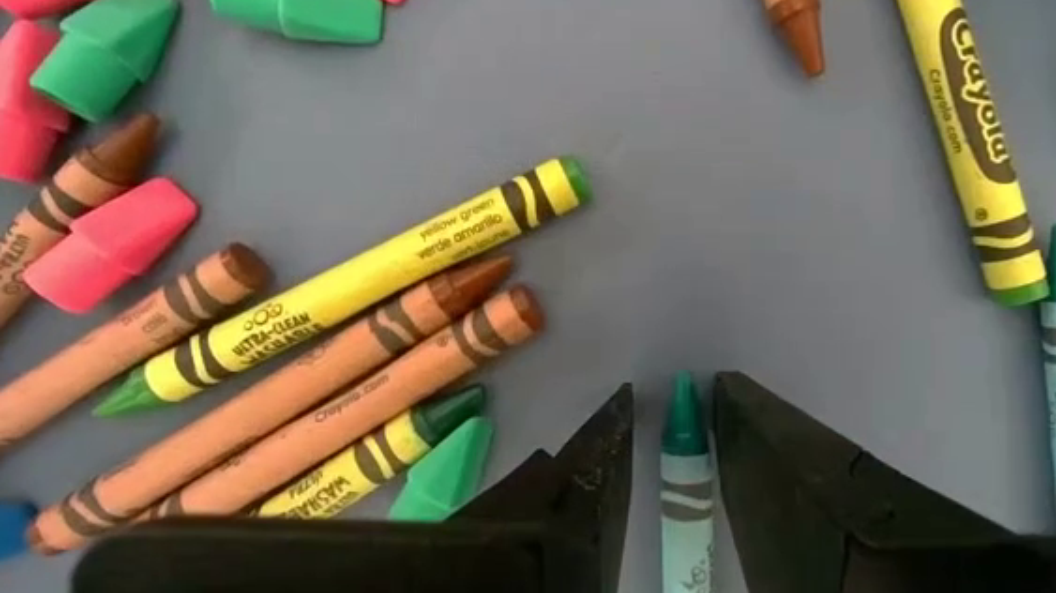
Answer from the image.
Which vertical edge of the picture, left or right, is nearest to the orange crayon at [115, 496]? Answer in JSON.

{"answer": "left"}

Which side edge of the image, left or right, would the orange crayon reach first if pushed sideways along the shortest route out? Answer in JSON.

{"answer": "left"}

